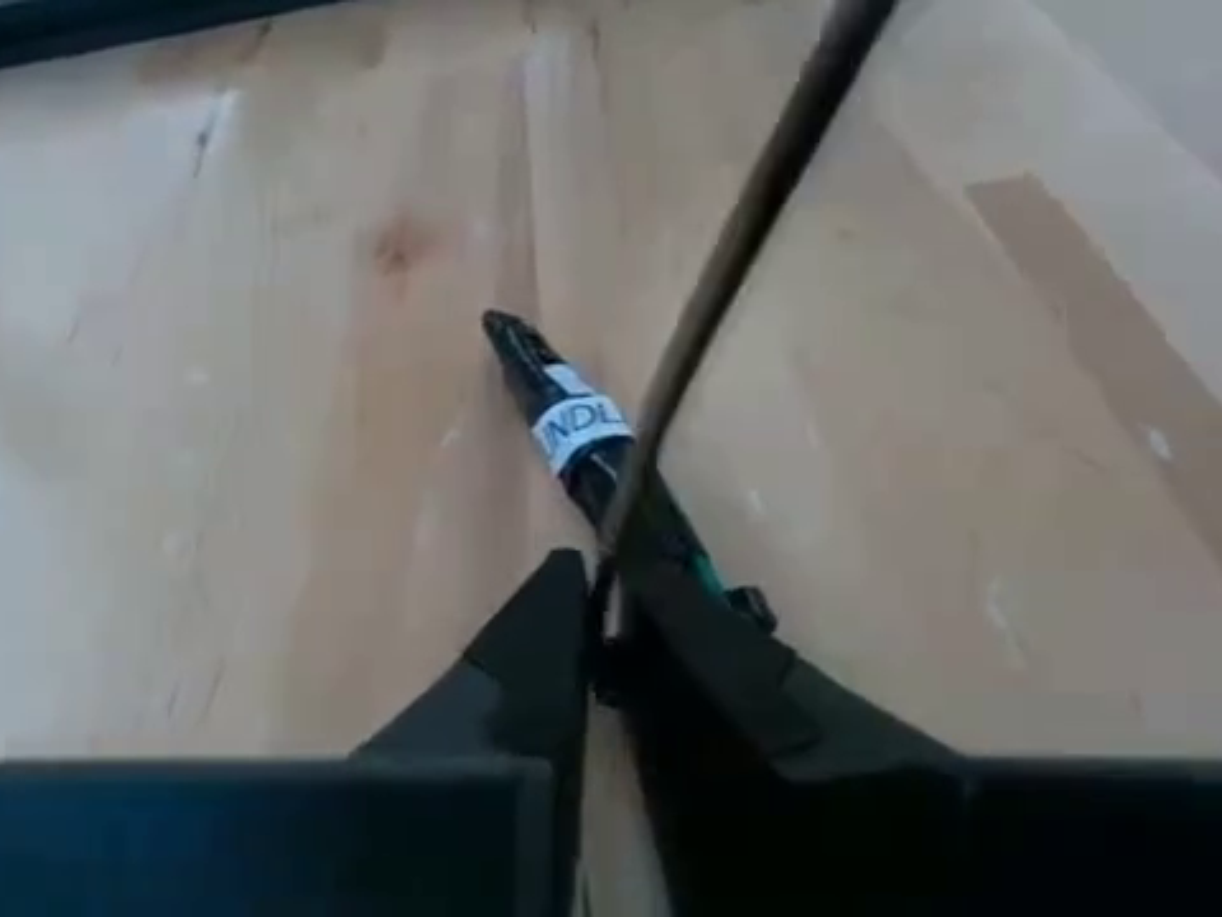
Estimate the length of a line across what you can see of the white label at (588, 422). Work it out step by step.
Actual size ~ 1.2 cm
Endpoints: (542, 447), (616, 408)
Apparent size = sqrt((616 - 542)**2 + (447 - 408)**2) = 84 px
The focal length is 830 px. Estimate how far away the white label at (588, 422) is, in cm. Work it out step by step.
Depth = focal length * actual size / apparent size = 830 * 1.2 / 84 = 11.9 cm
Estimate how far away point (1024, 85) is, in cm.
17.0
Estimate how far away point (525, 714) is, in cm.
6.4
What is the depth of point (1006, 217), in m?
0.14
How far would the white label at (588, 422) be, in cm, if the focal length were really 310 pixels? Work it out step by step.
Depth = focal length * actual size / apparent size = 310 * 1.2 / 84 = 4.4 cm
